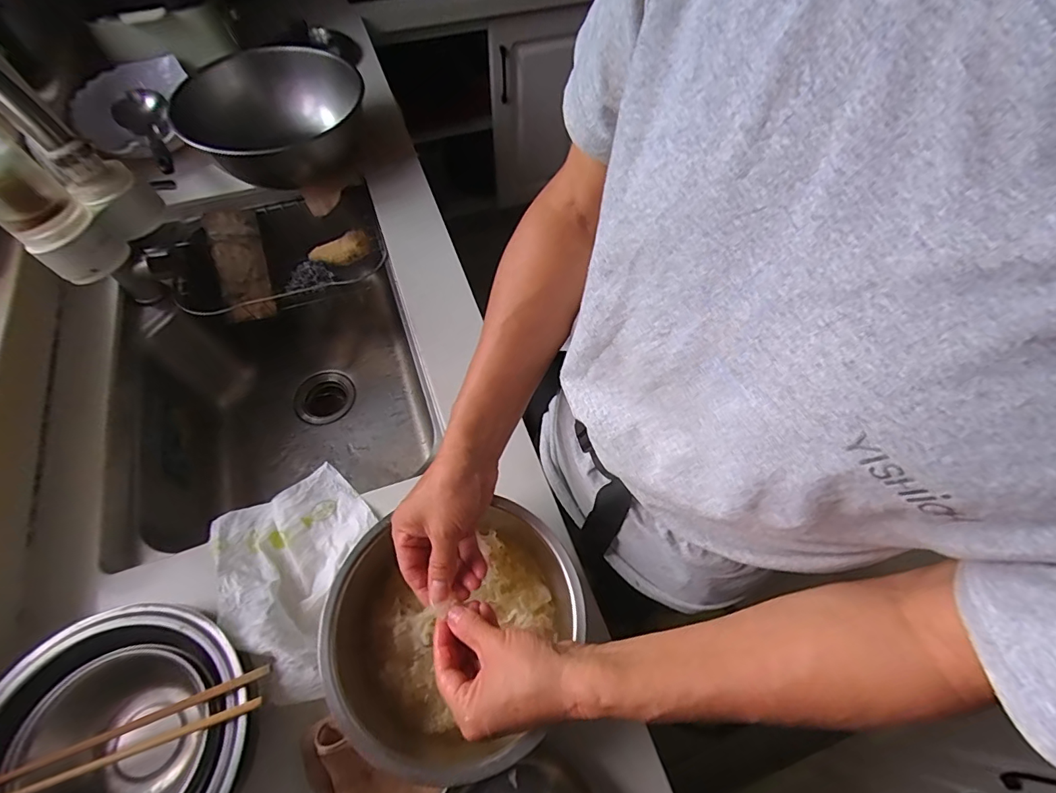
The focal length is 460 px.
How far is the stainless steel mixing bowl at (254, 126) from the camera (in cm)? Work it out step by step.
Endpoints: (168, 114), (360, 114)
Real size ≈ 33.2 cm
Apparent size = 360 - 168 = 192 px
Distance = focal length · real size / apparent size = 460 · 33.2 / 192 = 79.5 cm
